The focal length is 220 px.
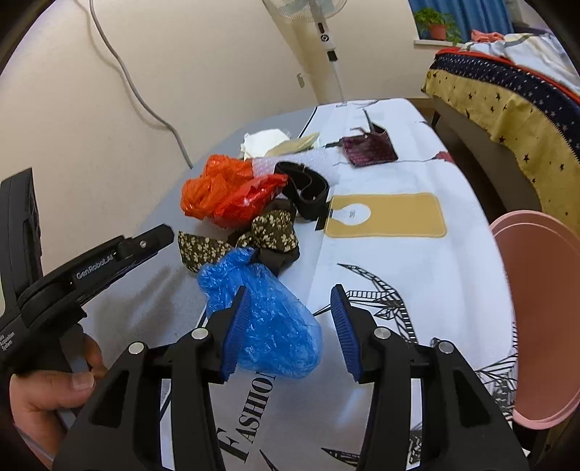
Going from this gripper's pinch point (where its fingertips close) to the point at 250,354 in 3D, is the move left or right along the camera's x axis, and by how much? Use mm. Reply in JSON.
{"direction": "left", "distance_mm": 22}

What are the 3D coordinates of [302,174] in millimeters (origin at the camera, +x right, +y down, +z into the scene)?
(13, -63, 213)

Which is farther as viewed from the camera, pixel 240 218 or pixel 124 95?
pixel 124 95

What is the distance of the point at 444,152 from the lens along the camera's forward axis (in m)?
0.221

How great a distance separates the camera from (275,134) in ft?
1.177

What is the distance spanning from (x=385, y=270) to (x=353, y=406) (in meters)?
0.097

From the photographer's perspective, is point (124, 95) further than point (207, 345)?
Yes

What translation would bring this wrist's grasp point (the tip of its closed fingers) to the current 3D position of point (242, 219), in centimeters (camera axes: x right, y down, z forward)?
(-3.9, -5.1, 4.8)

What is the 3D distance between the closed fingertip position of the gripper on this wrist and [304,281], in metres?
0.042

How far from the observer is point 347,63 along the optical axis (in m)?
1.075

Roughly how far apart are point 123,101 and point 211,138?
0.262 meters

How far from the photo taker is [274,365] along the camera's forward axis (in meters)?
0.102

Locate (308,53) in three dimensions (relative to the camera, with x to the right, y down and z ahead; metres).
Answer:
(0.123, -1.214, 1.092)

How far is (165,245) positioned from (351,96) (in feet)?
5.073

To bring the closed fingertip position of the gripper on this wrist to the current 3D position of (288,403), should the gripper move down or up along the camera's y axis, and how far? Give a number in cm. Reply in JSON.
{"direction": "down", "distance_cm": 6.4}

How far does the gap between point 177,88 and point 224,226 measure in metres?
0.425

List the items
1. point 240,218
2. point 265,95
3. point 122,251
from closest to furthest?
point 122,251 < point 240,218 < point 265,95

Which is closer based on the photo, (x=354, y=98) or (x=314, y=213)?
(x=314, y=213)

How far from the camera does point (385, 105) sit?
0.400 meters

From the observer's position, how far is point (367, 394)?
99 mm

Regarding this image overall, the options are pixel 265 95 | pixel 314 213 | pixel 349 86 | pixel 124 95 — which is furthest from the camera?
pixel 349 86

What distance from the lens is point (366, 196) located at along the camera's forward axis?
0.702ft

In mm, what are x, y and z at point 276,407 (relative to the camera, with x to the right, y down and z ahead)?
(-8, 104, 108)

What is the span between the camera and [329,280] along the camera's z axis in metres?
0.162

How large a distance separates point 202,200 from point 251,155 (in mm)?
161

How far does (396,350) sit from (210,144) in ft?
1.867

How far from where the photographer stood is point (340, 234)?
0.624 ft
